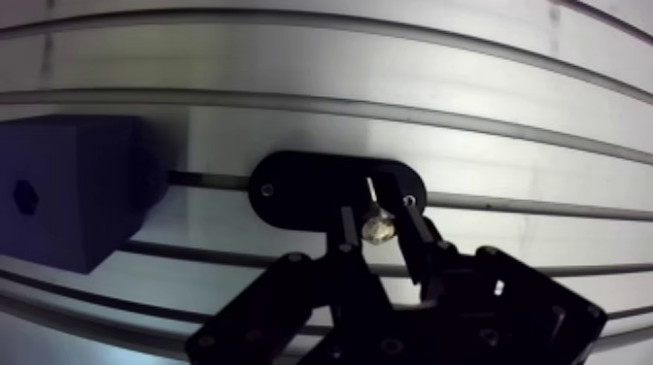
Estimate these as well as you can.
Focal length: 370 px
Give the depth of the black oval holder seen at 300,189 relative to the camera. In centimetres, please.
Approximately 21cm.
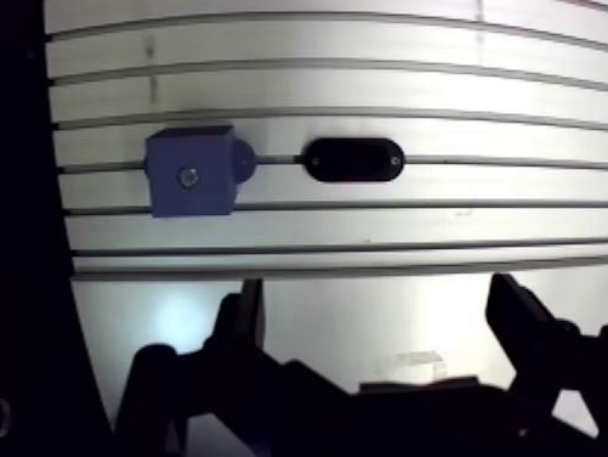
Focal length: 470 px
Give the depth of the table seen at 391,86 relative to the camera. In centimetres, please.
Approximately 46cm.
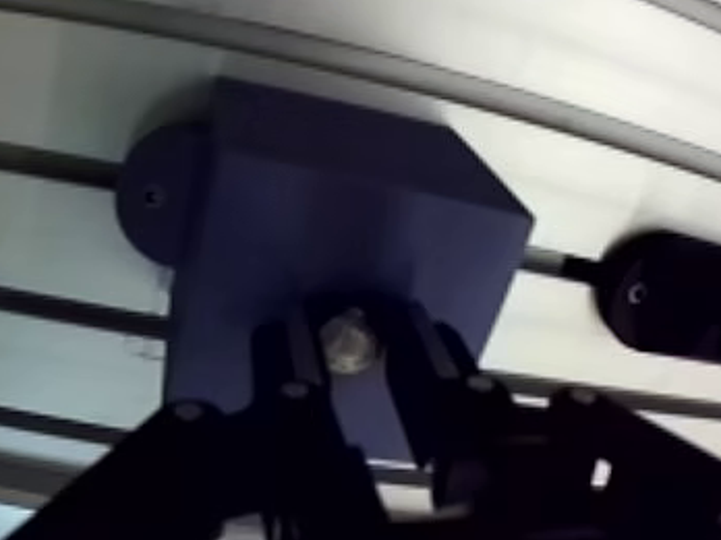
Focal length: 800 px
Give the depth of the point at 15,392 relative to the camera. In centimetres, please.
Approximately 26cm.
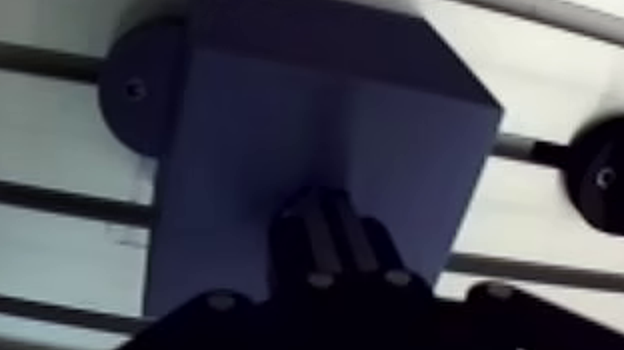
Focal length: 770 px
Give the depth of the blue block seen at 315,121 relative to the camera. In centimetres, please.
Approximately 17cm.
